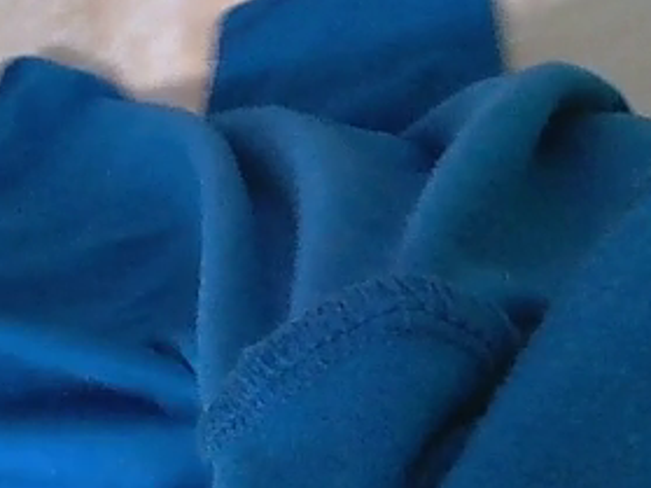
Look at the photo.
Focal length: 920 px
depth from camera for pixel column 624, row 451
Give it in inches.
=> 2.9 inches.
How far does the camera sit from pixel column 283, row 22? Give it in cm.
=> 38.6 centimeters.
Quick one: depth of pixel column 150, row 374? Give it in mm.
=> 304 millimeters.
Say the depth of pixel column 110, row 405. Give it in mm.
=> 314 millimeters.
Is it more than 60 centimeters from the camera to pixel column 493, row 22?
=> No.
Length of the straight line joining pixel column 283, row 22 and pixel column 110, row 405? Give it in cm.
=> 17.4 centimeters.
